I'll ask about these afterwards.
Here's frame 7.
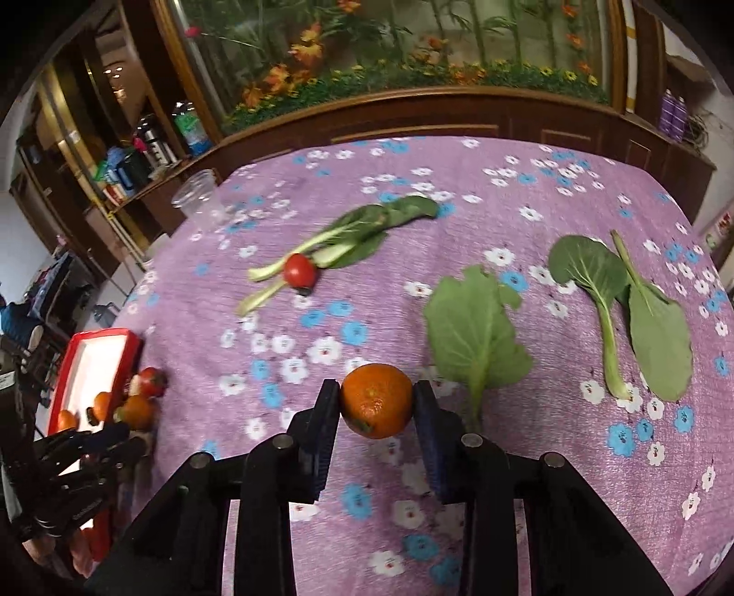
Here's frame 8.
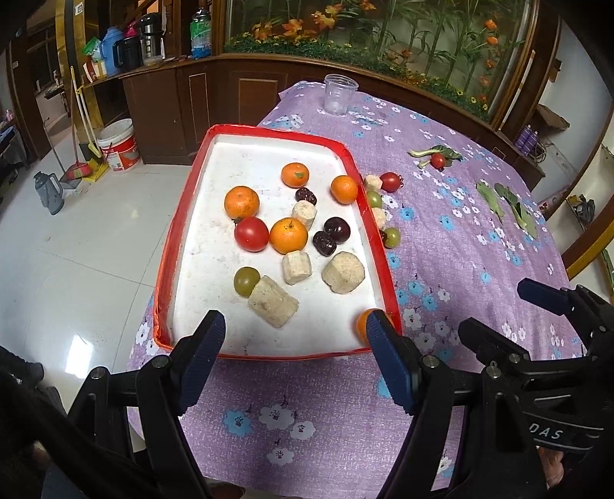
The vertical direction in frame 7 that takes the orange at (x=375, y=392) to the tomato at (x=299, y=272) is up.
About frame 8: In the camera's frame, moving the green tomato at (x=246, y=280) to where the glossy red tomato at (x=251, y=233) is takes 0.0 inches right, 1.6 inches up and 0.9 inches forward.
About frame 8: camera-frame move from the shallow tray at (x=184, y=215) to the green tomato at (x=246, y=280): 2.9 inches right, 2.4 inches down and 1.2 inches back
